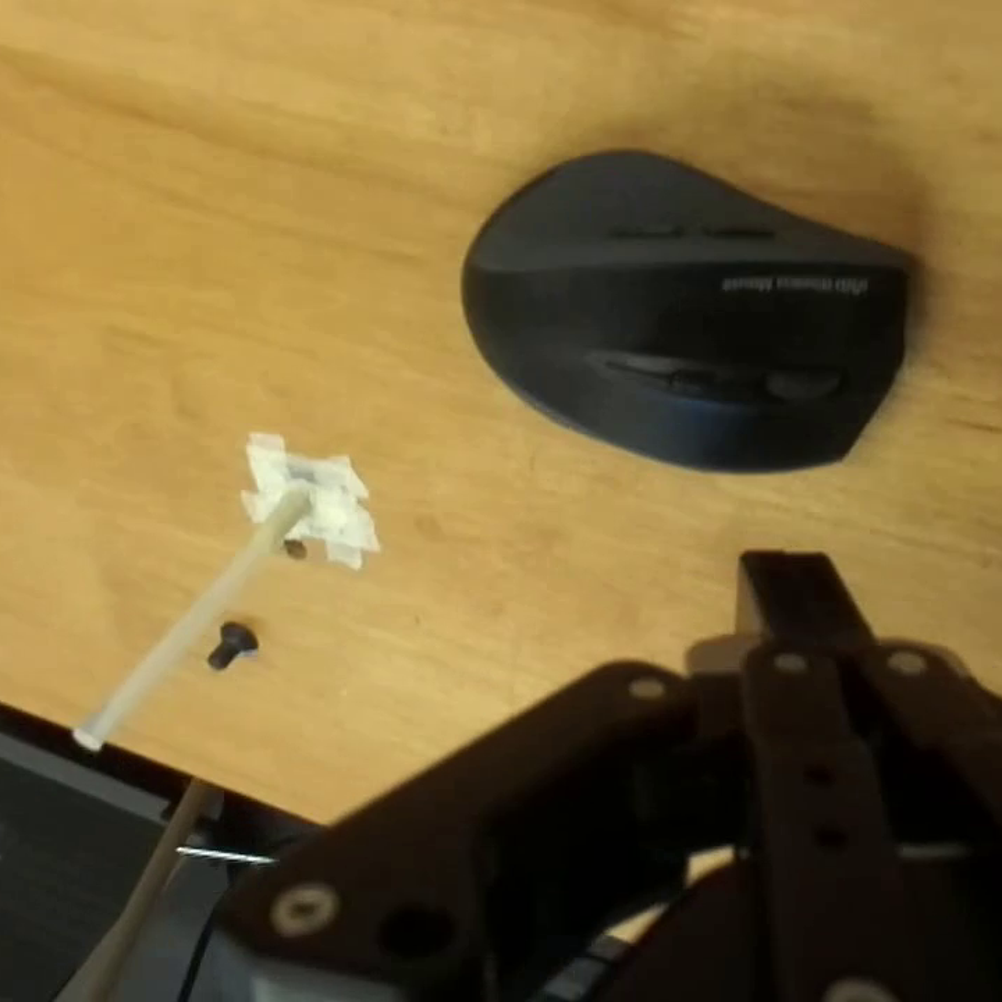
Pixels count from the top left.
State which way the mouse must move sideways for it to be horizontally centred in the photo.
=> left
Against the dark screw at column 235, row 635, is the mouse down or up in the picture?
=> up
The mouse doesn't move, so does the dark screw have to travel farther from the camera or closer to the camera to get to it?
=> closer
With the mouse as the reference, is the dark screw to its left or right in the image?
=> left
